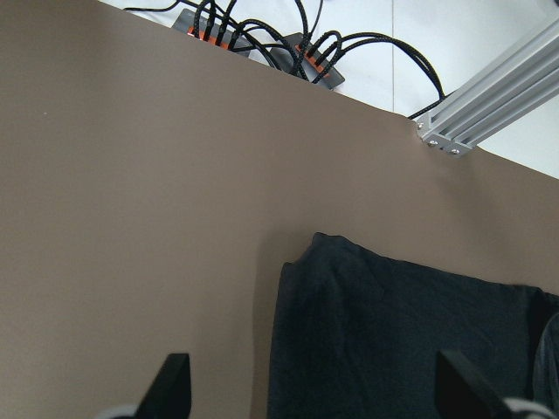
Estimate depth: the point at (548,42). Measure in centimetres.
Estimated at 34.0 cm.
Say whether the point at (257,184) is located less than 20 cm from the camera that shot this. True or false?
False.
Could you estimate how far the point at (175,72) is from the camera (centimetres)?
38.7 cm from the camera.
